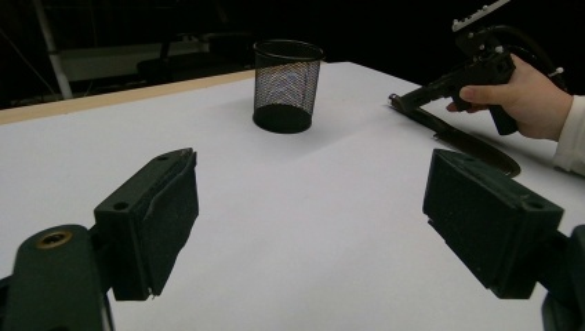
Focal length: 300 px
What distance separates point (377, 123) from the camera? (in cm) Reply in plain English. About 45.2 centimeters.
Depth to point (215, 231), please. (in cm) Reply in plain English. Estimated at 24.4 centimeters.
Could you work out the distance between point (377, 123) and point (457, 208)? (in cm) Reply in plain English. I'd say 37.7 centimeters.
